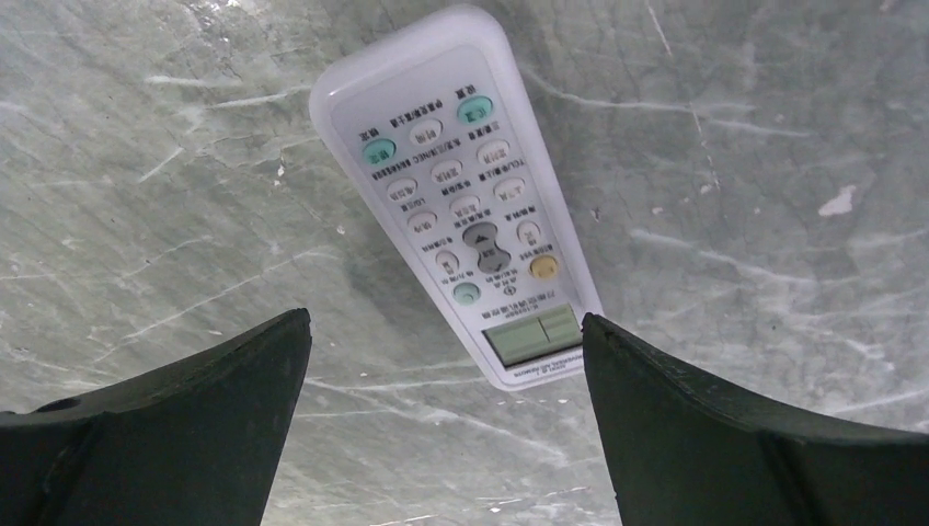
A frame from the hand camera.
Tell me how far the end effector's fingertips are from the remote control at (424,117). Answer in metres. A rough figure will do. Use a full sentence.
The gap from the gripper tips to the remote control is around 0.07 meters.
